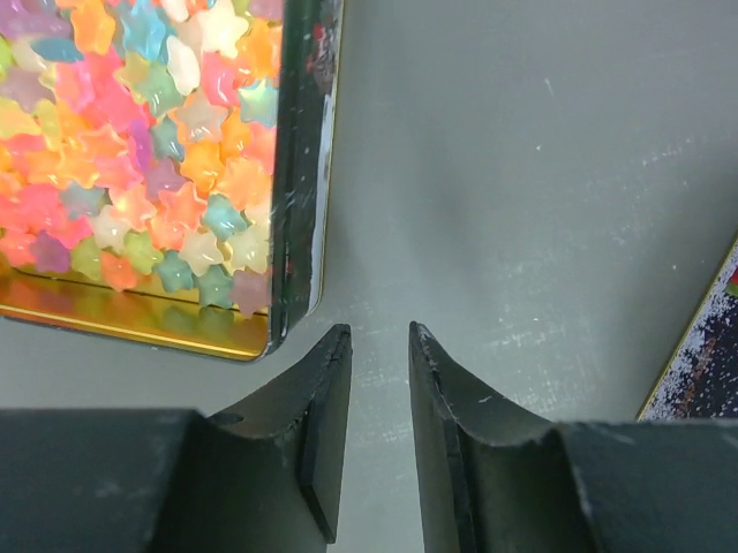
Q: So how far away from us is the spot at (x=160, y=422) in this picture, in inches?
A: about 1.3 inches
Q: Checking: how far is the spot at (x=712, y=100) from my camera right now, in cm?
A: about 16.6 centimeters
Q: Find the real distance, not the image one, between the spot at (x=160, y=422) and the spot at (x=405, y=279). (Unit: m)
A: about 0.172 meters
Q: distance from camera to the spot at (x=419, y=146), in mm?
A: about 188 millimeters
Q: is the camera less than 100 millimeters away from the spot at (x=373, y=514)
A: no
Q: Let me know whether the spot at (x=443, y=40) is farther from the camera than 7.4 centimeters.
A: yes
